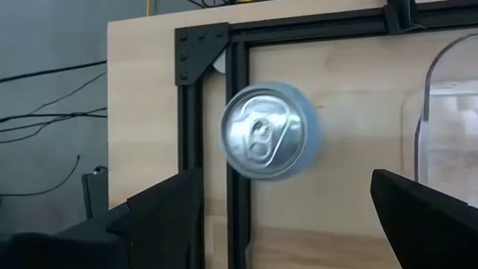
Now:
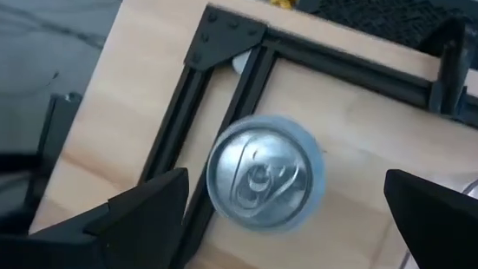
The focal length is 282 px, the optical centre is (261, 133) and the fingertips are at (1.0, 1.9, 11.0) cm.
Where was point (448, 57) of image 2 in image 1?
out of view
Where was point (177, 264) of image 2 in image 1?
[237, 255]
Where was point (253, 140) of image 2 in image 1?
[247, 106]
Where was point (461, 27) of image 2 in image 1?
out of view
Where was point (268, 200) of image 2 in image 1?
[275, 146]
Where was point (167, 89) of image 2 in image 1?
[171, 113]
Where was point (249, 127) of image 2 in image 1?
[239, 98]
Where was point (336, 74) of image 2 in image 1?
[303, 38]
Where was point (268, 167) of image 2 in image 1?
[265, 120]
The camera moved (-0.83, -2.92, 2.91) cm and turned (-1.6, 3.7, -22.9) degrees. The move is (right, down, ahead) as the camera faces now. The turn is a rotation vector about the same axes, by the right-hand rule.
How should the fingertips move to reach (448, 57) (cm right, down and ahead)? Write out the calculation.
Same point in image 1: out of view, so can't triangulate
Depth ≈ 21.1 cm
Right of the camera ≈ 14.2 cm
Down from the camera ≈ -5.8 cm
Offset = (right, down, depth) - fingertips = (14.2, -5.8, 21.1) - (1.0, 1.9, 11.0) = (13.2, -7.7, 10.1) cm
Between the fingers? no
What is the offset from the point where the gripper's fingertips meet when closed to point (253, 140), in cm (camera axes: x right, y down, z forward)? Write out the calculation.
Same point in image 1: (247, 106)
Lens distortion: small
Corrected for the turn = (247, 106) rotated by (1.6, -3.7, 22.9) degrees = (242, 91)
Shift in y = 91 - 140 = -49 px
Pixels from centre = 91 - 133 = -42 px
Depth = (focal length · move down - pixels from centre · move ahead) / shift = (282 · (-2.92) - (-42) · 2.91) / (-49) = (-823.44 - (-122.22)) / (-49) = -701.22 / (-49) = 14.3 cm
Right of the camera = (x - centre x) · depth / focal length = (253 - 261) · 14.3 / 282 = -0.4 cm
Down from the camera = (y - centre y) · depth / focal length = (140 - 133) · 14.3 / 282 = 0.4 cm
Offset = (right, down, depth) - fingertips = (-0.4, 0.4, 14.3) - (1.0, 1.9, 11.0) = (-1.4, -1.5, 3.3) cm
Between the fingers? no
